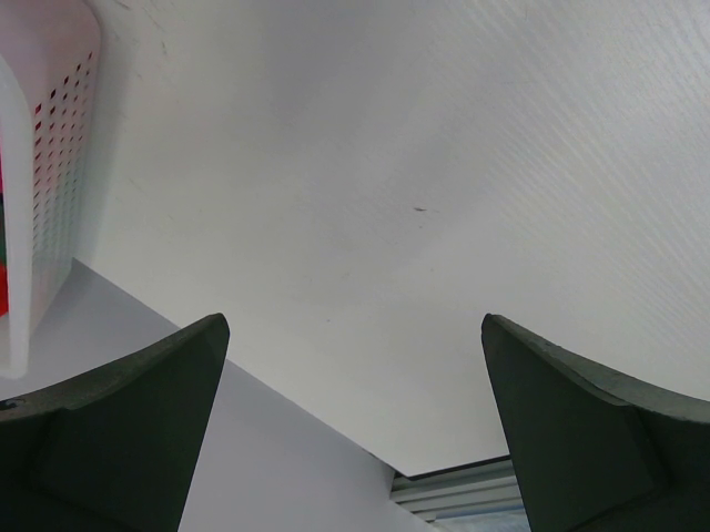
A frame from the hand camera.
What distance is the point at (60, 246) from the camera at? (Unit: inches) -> About 13.5 in
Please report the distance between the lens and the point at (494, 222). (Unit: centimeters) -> About 26.5 cm
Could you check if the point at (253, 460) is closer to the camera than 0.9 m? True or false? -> True
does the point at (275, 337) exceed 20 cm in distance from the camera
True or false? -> True
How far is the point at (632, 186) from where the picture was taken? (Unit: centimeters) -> About 22.8 cm
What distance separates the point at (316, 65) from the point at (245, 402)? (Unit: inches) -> About 16.4 in
